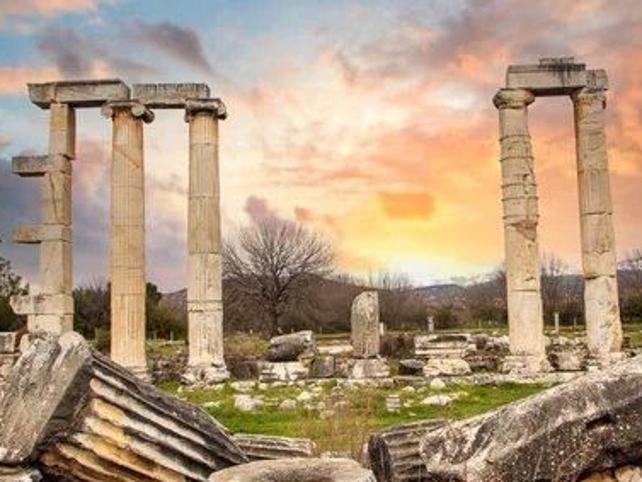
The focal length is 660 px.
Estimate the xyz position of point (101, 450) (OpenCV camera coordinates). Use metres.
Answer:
(-1.47, 1.41, 4.59)

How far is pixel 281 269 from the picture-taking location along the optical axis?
37.6m

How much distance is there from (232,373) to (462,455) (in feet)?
48.5

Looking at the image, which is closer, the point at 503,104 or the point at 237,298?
the point at 503,104

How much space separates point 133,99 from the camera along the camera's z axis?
55.8 ft

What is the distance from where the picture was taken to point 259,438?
20.2 ft

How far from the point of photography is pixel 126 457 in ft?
15.3

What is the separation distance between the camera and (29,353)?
504 centimetres

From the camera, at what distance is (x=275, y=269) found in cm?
3733

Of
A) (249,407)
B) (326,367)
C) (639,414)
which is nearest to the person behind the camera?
(639,414)

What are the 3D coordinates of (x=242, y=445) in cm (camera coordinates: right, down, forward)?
(-68, 180, 590)

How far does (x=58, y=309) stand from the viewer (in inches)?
668

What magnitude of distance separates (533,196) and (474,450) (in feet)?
40.4

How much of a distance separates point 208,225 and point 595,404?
14096 mm

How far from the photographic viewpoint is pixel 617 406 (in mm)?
3763

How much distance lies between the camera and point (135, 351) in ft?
54.1

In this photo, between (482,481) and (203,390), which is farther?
(203,390)

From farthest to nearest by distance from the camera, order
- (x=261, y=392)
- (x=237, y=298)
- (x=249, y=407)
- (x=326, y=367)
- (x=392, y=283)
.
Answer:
(x=392, y=283), (x=237, y=298), (x=326, y=367), (x=261, y=392), (x=249, y=407)

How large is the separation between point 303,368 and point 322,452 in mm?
10293

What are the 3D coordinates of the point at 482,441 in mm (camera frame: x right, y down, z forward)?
(1038, 1290, 4165)

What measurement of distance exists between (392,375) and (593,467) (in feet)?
42.6

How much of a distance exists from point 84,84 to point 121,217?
353 cm
